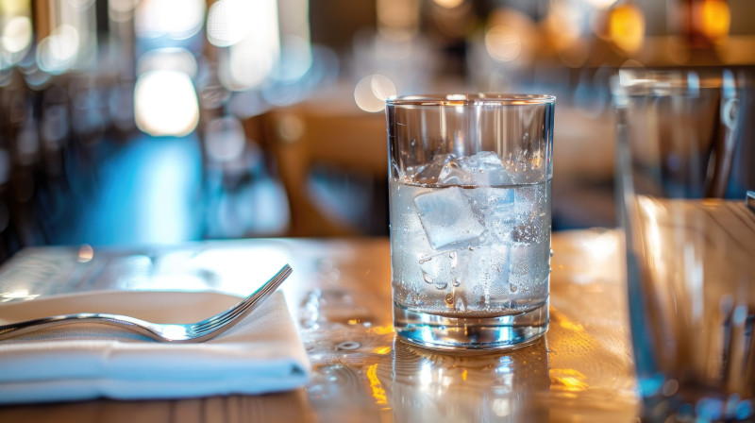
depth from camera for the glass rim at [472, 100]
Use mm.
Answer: 529 mm
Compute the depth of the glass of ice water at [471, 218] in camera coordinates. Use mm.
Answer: 529 mm
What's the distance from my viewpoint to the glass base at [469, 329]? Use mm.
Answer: 530 mm
